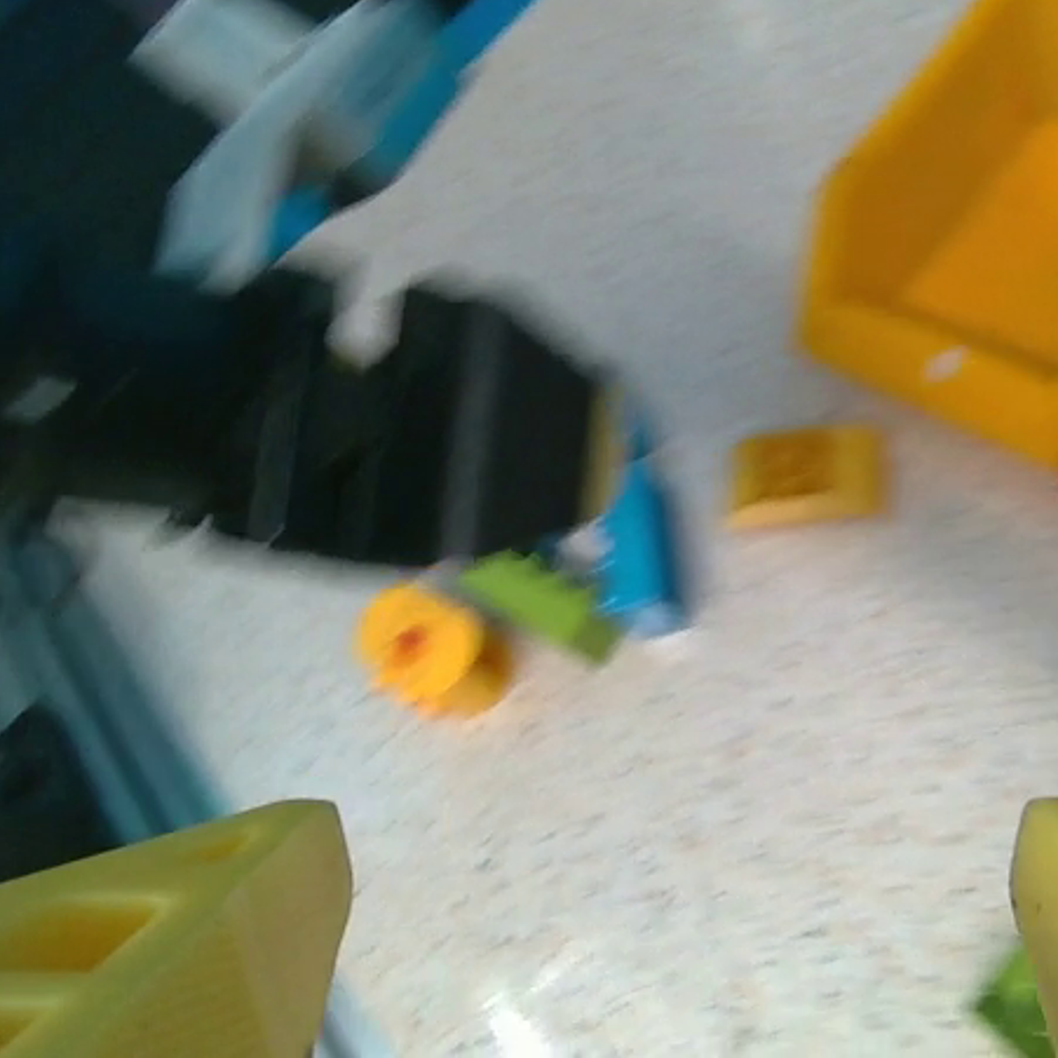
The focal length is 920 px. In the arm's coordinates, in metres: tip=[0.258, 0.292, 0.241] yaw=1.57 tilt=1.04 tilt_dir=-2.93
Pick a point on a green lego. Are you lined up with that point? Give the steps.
Green lego: at (529, 594)
Going straight down, the gripper lands at: (940, 984)
Offset right in the image: about -0.132 m
Offset up in the image: about 0.139 m
Image right, in the arm's axes = (cos(yaw), sin(yaw)) = (cos(1.57), sin(1.57)) = (0.001, 1.000)
Image up, in the arm's axes = (-sin(yaw), cos(yaw)) = (-1.000, 0.001)
Move = offset right * image right + offset up * image up = -0.132 * (0.001, 1.000) + 0.139 * (-1.000, 0.001) = (-0.139, -0.132) m
Goal = tip + move = (0.258, 0.292) + (-0.139, -0.132) = (0.119, 0.160) m
Length of the move = sqrt((-0.139)^2 + (-0.132)^2) = 0.192 m
Lined up (within 0.02 m)? 0.192 >= 0.02, so no
